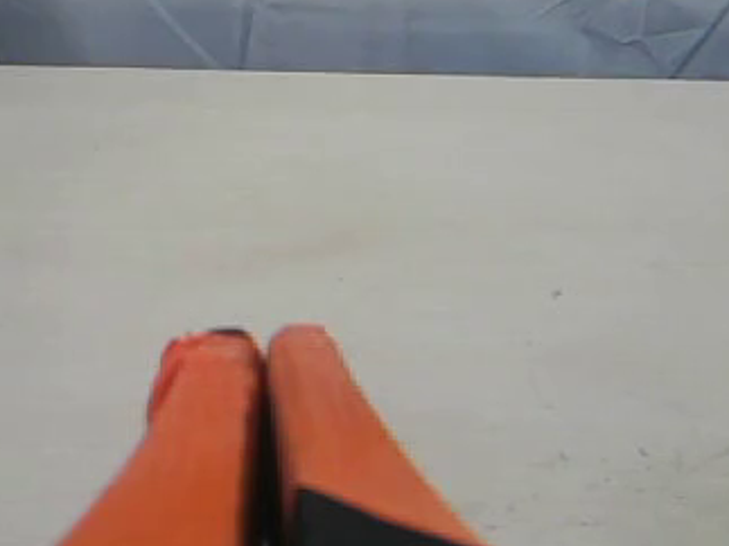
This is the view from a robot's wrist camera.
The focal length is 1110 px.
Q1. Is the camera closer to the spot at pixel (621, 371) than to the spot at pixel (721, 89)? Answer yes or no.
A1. yes

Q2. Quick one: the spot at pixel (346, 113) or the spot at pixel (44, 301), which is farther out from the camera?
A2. spot at pixel (346, 113)

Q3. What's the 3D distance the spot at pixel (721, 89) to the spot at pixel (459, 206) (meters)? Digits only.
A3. 0.222

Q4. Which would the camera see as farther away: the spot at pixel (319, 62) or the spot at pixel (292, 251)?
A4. spot at pixel (319, 62)

